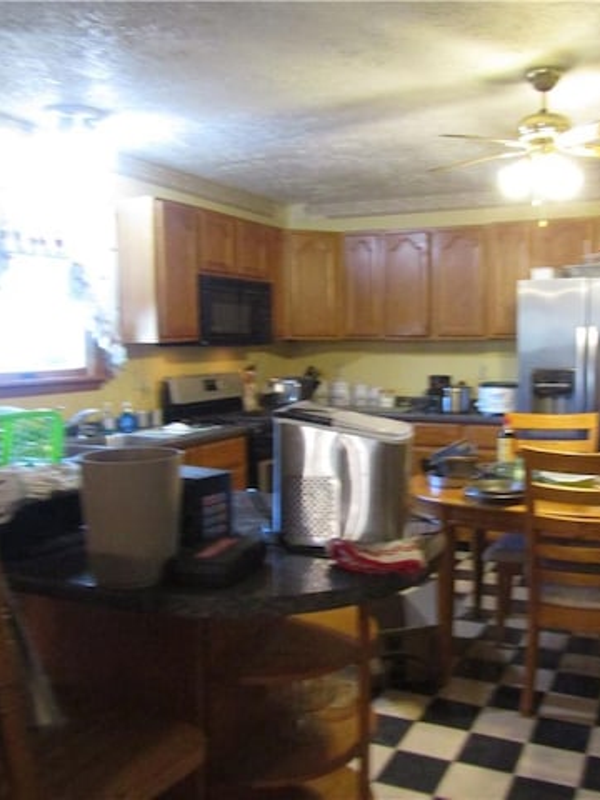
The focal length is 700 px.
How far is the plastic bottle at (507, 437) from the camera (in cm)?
311.3
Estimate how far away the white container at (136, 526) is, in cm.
126.6
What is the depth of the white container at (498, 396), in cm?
464.1
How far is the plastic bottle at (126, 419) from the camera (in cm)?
390.3
